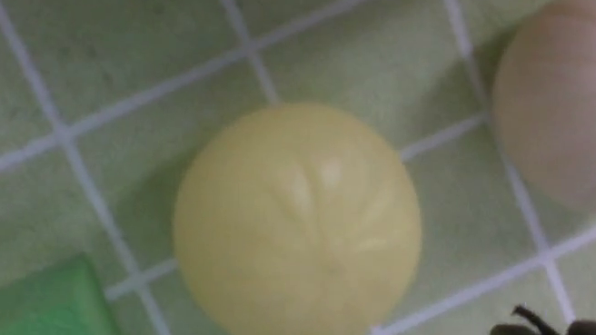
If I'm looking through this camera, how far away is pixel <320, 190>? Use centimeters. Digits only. 15.6
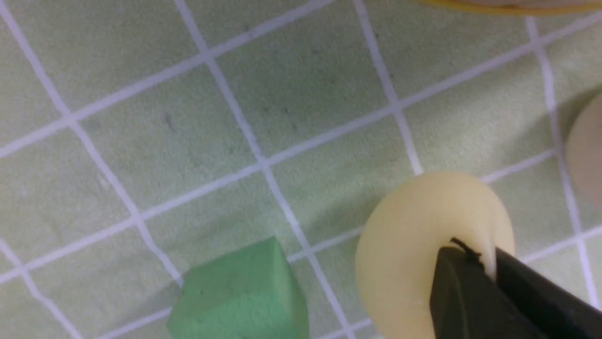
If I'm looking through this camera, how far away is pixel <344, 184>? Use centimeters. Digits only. 14.7
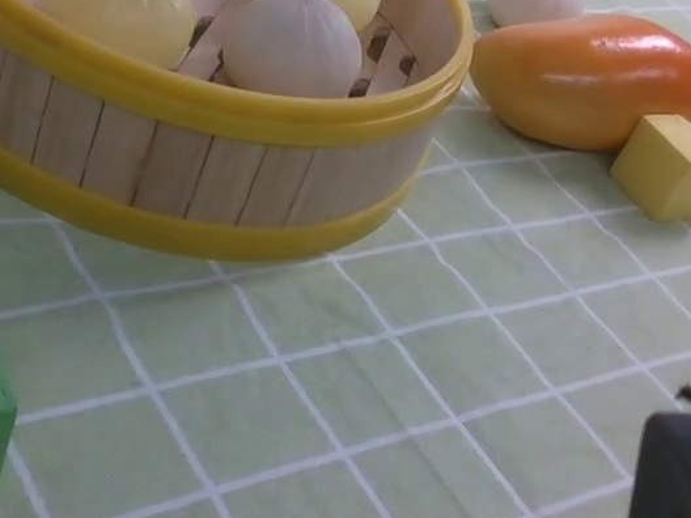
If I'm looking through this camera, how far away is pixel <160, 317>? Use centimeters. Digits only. 38.1
